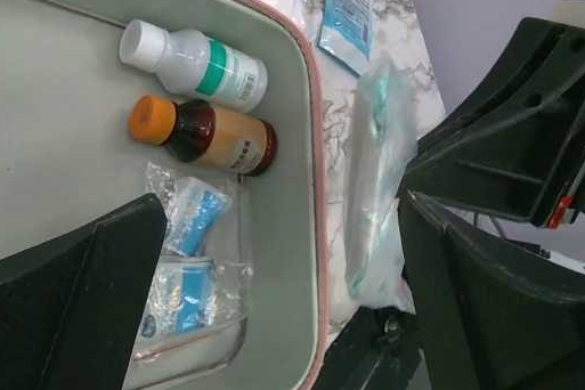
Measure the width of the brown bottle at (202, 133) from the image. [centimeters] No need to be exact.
I'd put it at 4 cm.
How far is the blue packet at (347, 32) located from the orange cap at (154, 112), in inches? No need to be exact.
Looks like 12 in.
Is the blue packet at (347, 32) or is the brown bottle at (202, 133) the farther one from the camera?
The blue packet, I'd say.
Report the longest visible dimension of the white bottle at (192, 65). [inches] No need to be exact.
4 in end to end.
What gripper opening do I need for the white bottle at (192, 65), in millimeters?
About 41 mm across.
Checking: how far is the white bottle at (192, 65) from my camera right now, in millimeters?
289 mm.
